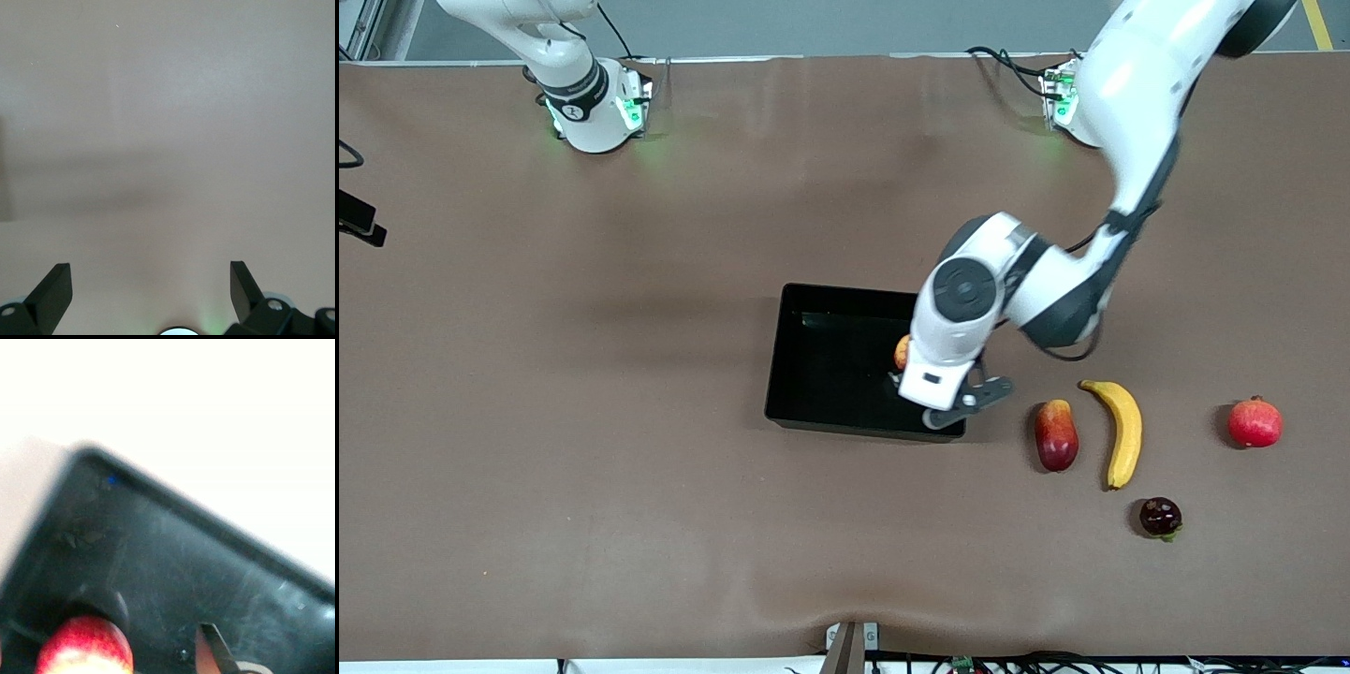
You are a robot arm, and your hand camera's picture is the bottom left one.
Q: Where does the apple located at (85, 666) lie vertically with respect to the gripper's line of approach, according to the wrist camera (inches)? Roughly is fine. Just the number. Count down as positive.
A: +2
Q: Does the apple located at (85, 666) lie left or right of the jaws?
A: left
